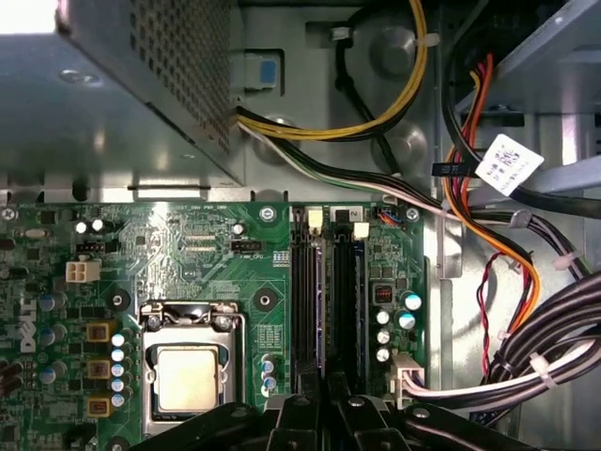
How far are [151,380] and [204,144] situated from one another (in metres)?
0.126

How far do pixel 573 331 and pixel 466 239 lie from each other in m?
0.076

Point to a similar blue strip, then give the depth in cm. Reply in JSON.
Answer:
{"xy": [362, 301], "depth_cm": 17.6}

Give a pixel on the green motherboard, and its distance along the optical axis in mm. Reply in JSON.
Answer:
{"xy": [189, 244], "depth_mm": 188}

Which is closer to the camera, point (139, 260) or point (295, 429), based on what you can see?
point (295, 429)

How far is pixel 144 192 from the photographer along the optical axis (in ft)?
0.632

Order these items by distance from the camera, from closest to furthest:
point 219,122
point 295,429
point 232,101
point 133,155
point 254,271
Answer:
1. point 295,429
2. point 133,155
3. point 219,122
4. point 232,101
5. point 254,271

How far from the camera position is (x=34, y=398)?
186 millimetres

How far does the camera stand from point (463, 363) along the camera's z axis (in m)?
0.199

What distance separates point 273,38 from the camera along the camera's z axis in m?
0.201

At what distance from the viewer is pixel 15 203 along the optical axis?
193 millimetres

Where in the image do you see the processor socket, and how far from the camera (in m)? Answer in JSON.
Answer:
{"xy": [192, 371], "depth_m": 0.181}

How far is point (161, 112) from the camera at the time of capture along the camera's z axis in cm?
8.2

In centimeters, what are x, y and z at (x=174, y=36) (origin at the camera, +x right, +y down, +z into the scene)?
(-3.0, -4.7, 9.0)

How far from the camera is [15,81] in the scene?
0.202 feet

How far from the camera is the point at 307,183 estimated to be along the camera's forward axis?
19.7cm

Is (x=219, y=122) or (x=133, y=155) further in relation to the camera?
(x=219, y=122)

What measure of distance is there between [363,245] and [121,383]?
5.28 inches

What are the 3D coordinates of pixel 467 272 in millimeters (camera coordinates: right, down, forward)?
(90, 23, 198)

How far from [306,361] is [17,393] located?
0.147 metres
